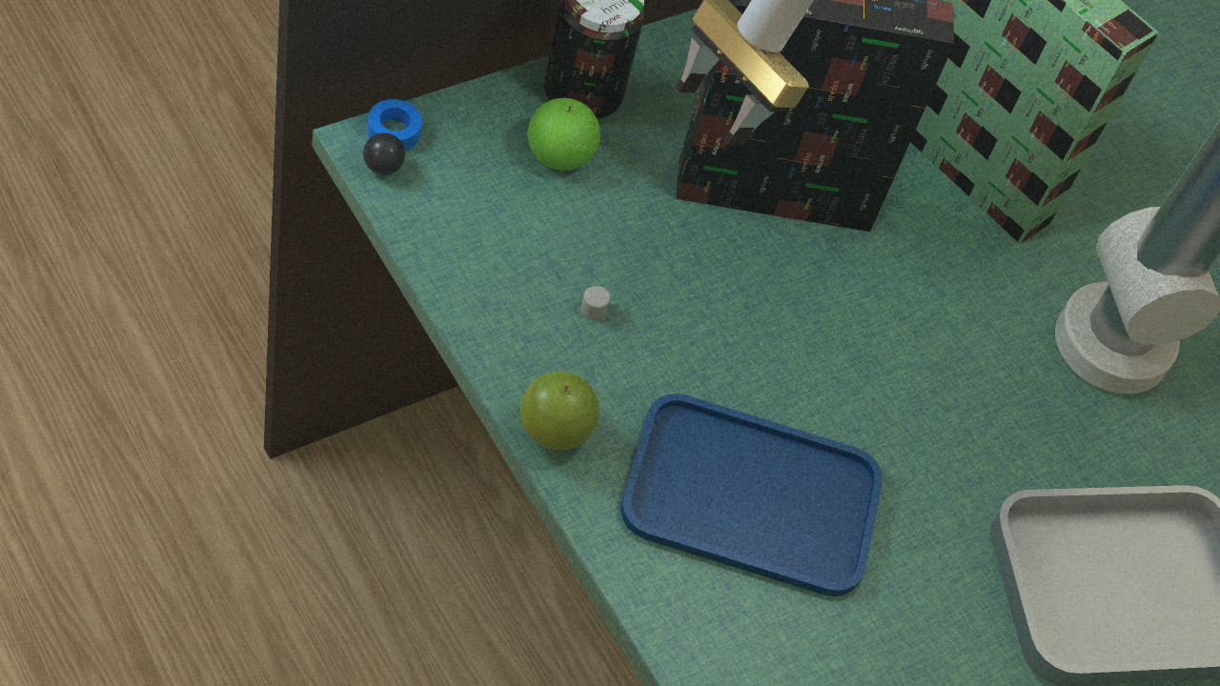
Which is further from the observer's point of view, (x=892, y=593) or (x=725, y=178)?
(x=725, y=178)

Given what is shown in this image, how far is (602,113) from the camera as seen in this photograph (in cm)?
202.9

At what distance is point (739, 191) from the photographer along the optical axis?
1975 millimetres

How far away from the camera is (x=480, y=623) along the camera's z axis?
97.55 inches

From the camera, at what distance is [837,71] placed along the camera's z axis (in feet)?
5.983

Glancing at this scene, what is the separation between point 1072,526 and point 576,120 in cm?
63.5

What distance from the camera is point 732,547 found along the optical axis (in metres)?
1.761

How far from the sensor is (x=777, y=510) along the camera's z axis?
1.792m

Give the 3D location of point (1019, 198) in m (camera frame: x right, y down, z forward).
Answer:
(0.430, -0.152, 2.005)

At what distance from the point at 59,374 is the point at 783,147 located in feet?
3.816

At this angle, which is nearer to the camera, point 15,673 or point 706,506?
point 706,506

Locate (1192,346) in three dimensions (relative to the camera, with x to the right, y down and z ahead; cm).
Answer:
(61.0, 0.3, 199.7)

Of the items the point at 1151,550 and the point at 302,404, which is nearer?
the point at 1151,550

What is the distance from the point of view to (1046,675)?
1.733 m

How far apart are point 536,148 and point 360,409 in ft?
2.436

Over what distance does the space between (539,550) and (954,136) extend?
2.799 feet

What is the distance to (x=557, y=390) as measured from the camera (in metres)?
1.750
